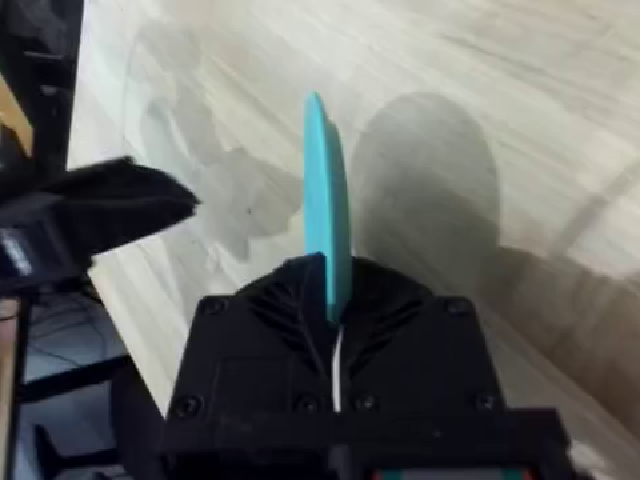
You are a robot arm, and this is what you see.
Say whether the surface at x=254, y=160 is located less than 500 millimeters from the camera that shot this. yep
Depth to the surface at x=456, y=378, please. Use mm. 137
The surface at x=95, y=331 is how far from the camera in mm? 2497
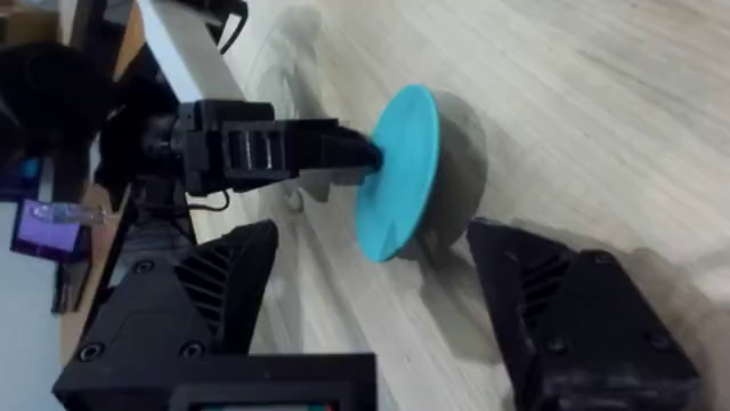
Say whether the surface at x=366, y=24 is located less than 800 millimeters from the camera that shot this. yep
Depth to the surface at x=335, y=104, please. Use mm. 362
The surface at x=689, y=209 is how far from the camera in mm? 169
